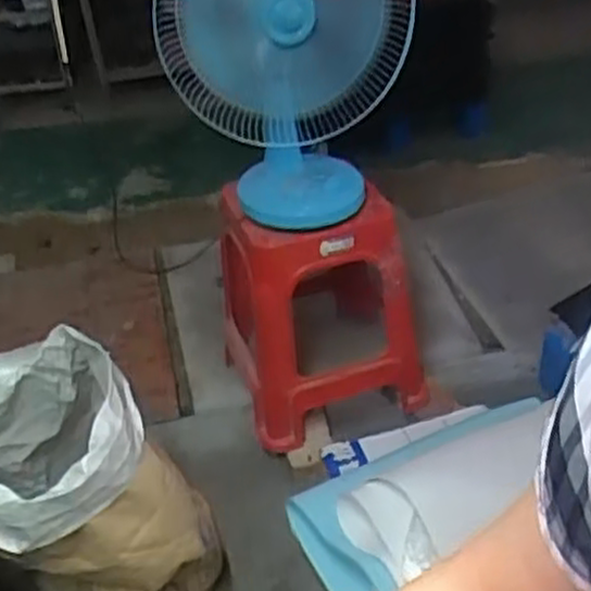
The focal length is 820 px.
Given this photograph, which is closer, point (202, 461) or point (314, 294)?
point (202, 461)

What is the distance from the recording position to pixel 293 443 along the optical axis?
180.1 centimetres

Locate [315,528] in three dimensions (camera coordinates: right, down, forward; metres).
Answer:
(0.035, 0.400, 1.397)

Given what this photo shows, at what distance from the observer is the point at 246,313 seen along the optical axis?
1958mm

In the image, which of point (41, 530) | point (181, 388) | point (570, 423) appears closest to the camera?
point (570, 423)

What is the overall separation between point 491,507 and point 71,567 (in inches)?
26.01

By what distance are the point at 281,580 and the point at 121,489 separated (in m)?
0.585

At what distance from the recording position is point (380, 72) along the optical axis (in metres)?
1.487

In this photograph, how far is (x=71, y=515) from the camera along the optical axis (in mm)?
1052

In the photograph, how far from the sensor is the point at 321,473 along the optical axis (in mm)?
1700

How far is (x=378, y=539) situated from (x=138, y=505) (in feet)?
1.259

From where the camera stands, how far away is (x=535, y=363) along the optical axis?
2081 mm

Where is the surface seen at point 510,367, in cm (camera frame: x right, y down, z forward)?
(54.9, 18.5, 207.4)

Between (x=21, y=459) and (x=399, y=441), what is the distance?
0.716 meters

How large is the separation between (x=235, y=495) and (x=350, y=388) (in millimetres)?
334

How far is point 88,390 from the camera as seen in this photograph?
132.3 centimetres

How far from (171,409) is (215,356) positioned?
18.8 cm

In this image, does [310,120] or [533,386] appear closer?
[310,120]

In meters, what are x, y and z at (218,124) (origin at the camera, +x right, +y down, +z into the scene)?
(-0.139, -0.312, 1.505)

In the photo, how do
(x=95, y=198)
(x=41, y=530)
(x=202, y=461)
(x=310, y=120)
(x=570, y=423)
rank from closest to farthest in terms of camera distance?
(x=570, y=423), (x=41, y=530), (x=310, y=120), (x=202, y=461), (x=95, y=198)

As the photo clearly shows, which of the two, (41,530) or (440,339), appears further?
(440,339)

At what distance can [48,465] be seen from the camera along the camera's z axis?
1.352m

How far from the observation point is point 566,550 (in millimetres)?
303
